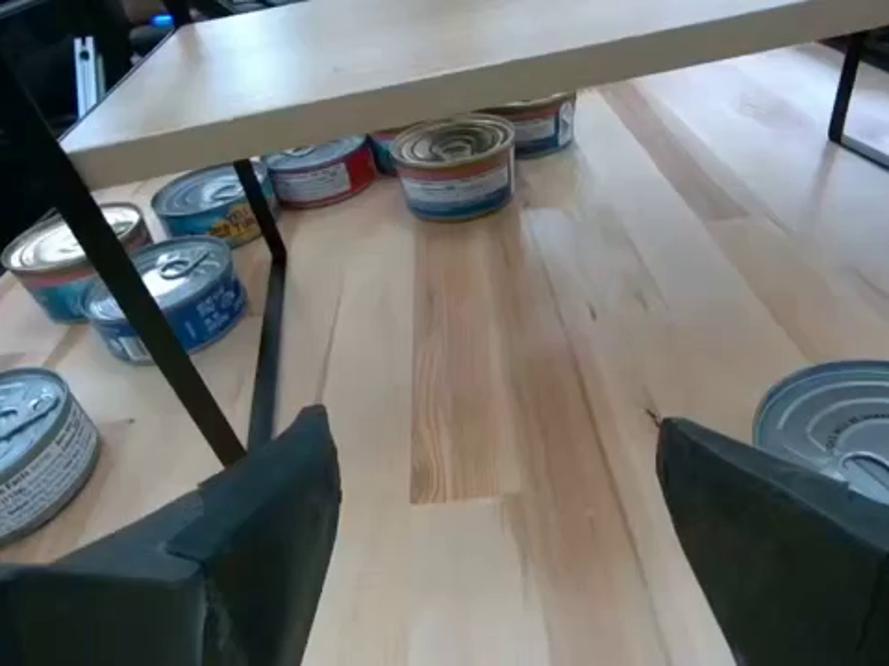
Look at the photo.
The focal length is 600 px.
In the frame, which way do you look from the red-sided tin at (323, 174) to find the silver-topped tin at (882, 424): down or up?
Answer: down
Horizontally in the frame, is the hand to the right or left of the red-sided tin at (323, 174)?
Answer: right
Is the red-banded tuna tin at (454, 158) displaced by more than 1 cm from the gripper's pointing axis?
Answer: yes
